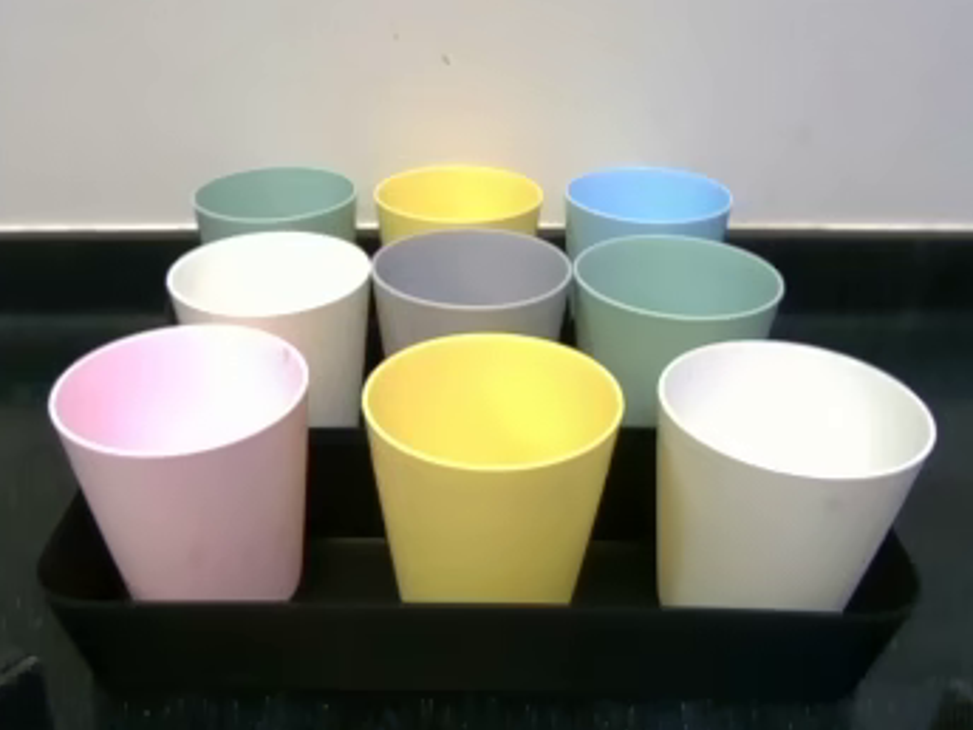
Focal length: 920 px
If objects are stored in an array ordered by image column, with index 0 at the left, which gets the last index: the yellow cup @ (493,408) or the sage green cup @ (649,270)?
the sage green cup
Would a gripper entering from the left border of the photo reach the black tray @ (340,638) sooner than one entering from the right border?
yes
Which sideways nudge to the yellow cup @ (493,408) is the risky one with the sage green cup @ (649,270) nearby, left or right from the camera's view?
right
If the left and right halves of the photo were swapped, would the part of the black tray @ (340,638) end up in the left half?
no
